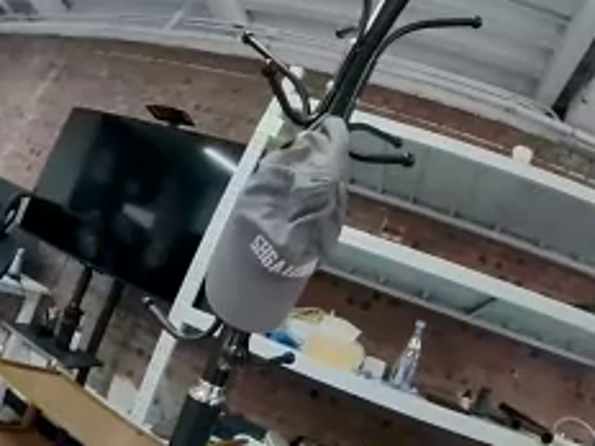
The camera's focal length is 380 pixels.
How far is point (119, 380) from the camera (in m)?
1.78
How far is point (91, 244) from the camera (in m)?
1.51
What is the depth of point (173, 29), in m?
2.10
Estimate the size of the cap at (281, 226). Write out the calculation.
Physical size ≈ 26.5 cm
Opposite edges: (224, 318), (344, 127)
Apparent size = √((344 - 224)² + (318 - 127)²) = 226 px
